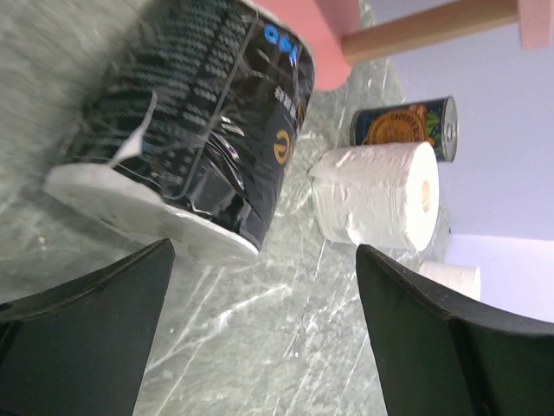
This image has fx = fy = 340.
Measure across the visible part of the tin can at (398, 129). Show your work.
Actual size ≈ 12.5 cm
Endpoints: (351, 129), (457, 129)
Size in the image = 457 − 351 = 106 px
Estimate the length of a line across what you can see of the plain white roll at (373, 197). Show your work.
Actual size ≈ 13.8 cm
Endpoints: (313, 199), (438, 196)
Size in the image = √((438 − 313)² + (199 − 196)²) = 125 px
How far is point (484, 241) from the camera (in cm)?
89.5
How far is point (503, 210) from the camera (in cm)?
78.4
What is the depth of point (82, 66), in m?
0.178
